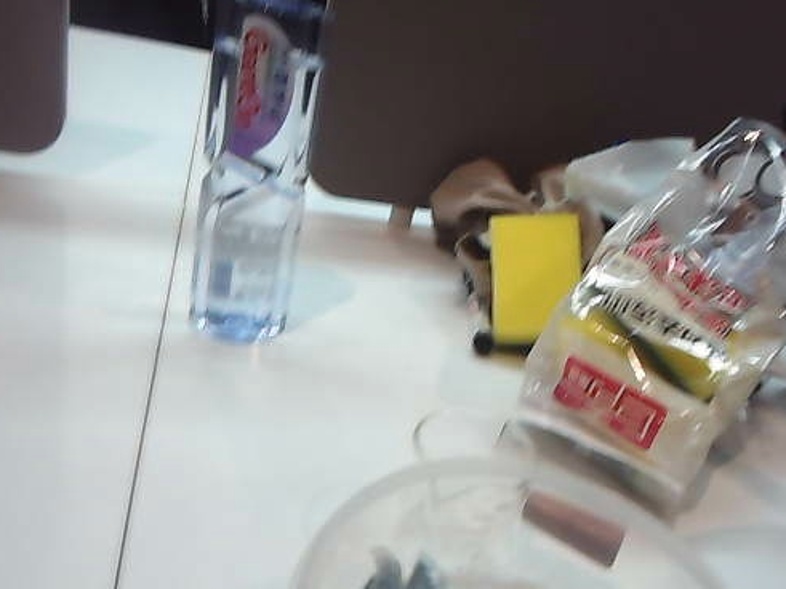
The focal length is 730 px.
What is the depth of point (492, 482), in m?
0.31
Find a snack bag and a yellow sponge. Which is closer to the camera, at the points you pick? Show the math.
Snack bag: at (649, 359), depth ≈ 42.8 cm
Yellow sponge: at (535, 247), depth ≈ 55.1 cm
Compare the depths: 42.8 < 55.1
Closer to the camera: snack bag
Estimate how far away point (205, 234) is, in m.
0.45
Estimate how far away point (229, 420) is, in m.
0.40
